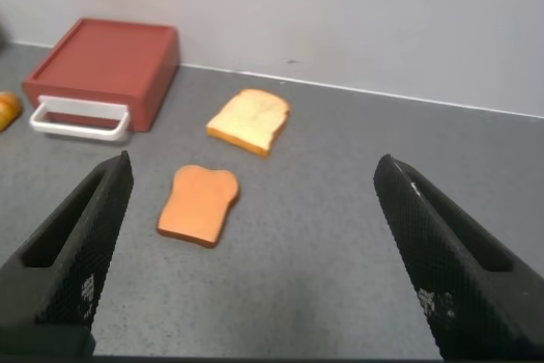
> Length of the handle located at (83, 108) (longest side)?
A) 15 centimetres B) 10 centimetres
A)
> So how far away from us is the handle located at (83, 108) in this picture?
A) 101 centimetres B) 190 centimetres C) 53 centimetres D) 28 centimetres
C)
